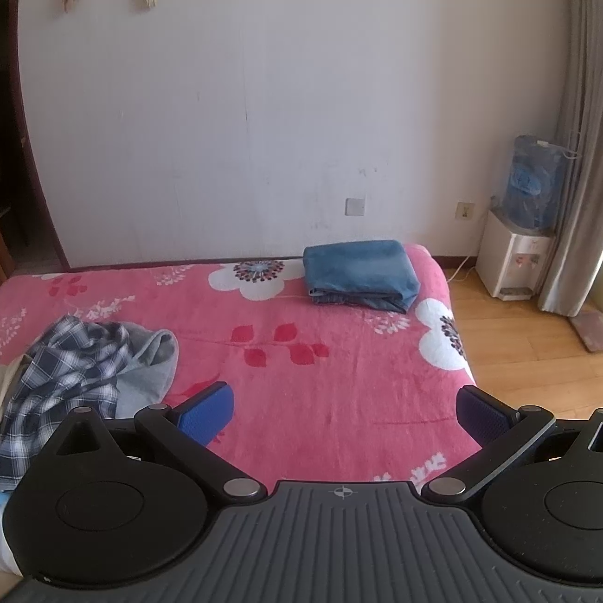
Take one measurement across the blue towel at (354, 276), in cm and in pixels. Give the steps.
Physical size ≈ 21.6 cm
Endpoints: (305, 276), (416, 276)
Size in pixels = 416 − 305 = 111 px
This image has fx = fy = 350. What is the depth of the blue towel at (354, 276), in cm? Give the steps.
Depth = focal length × physical size ÷ size in pixels = 350 × 21.6 ÷ 111 = 68.1 cm
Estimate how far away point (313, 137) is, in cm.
130.0
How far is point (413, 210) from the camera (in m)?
1.518
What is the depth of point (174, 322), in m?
0.643
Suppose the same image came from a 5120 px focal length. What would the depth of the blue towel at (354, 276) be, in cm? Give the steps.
Depth = focal length × physical size ÷ size in pixels = 5120 × 21.6 ÷ 111 = 996.3 cm
